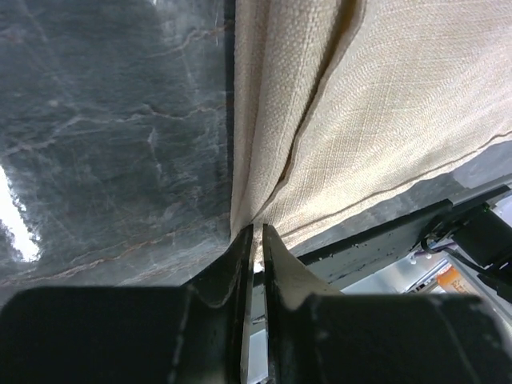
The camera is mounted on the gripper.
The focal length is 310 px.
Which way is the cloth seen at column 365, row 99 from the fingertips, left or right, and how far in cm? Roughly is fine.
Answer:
4 cm right, roughly.
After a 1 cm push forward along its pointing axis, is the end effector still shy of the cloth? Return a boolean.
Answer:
true
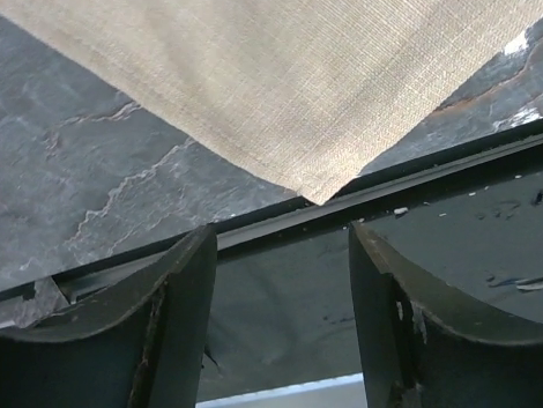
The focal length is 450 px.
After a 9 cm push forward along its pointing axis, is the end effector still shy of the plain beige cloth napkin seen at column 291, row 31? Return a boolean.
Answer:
false
